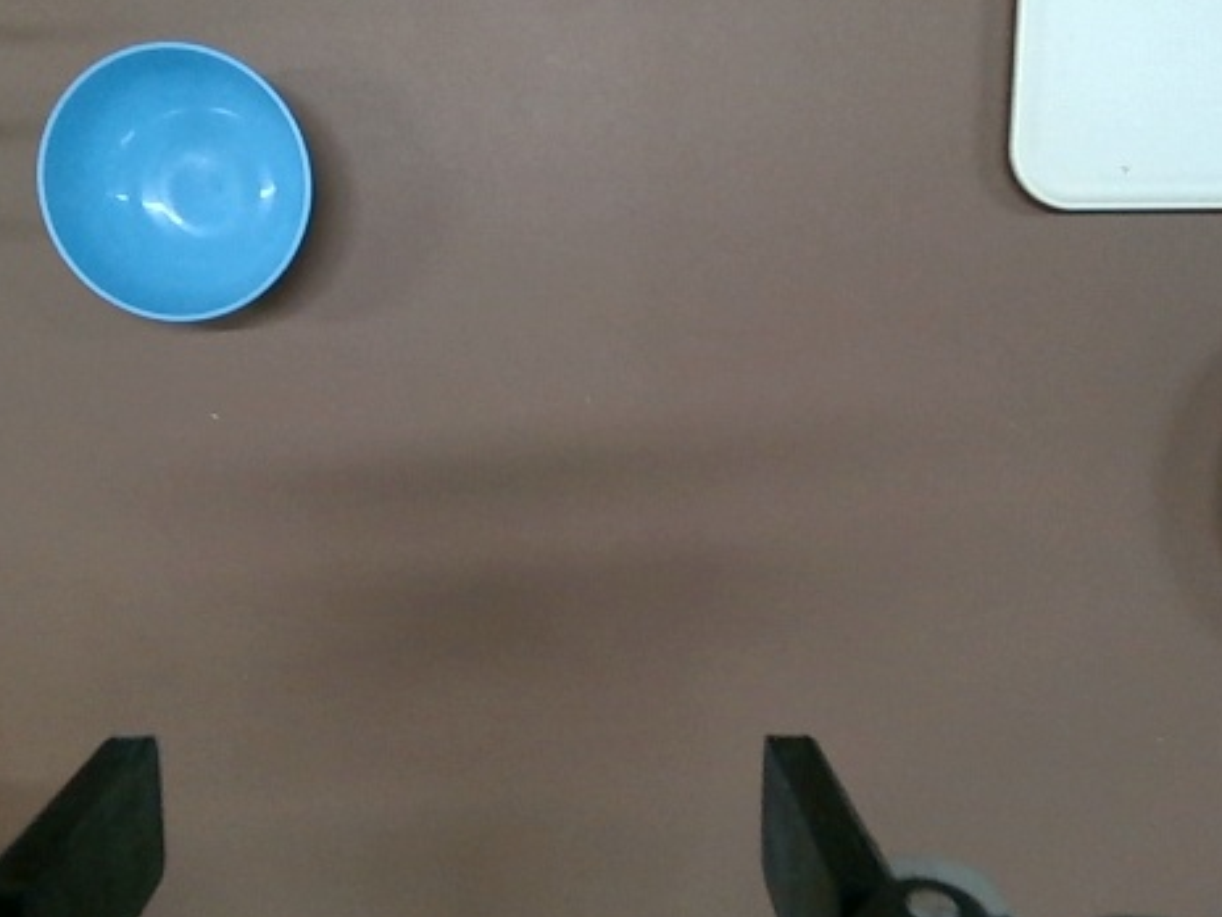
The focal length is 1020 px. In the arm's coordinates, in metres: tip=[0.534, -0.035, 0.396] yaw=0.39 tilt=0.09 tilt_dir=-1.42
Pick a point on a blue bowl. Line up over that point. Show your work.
Blue bowl: at (172, 175)
Going straight down, the gripper lands at: (525, 363)
Gap right in the picture: about -0.181 m
Gap up in the picture: about 0.104 m
Picture right, in the arm's axes = (cos(yaw), sin(yaw)) = (cos(0.39), sin(0.39)) = (0.925, 0.380)
Picture up, in the arm's axes = (-sin(yaw), cos(yaw)) = (-0.380, 0.925)
Move = gap right * picture right + gap up * picture up = -0.181 * (0.925, 0.380) + 0.104 * (-0.380, 0.925) = (-0.207, 0.027) m
Target = tip + move = (0.534, -0.035) + (-0.207, 0.027) = (0.327, -0.008) m
Distance to move = sqrt((-0.207)^2 + 0.027^2) = 0.209 m
Lined up already (within 0.02 m)? 0.209 >= 0.02, so no
